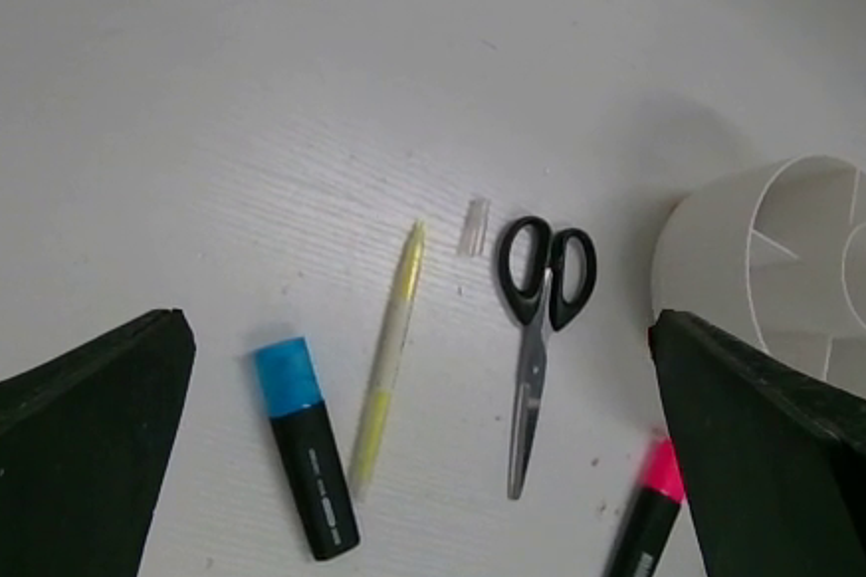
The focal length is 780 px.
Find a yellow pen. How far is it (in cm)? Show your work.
Pixel: (395, 328)
Edges: (355, 496), (419, 221)
Apparent size = √((419 − 355)² + (496 − 221)²) = 282 px
Real size ≈ 14.4 cm
Distance = focal length × real size / apparent size = 780 × 14.4 / 282 = 39.8 cm
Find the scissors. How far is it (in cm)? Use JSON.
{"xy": [540, 308], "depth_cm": 44.4}
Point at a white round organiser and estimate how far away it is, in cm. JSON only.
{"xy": [787, 254], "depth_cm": 41.2}
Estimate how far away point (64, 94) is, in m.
0.349
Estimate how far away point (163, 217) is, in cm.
36.1
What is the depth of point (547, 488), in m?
0.435
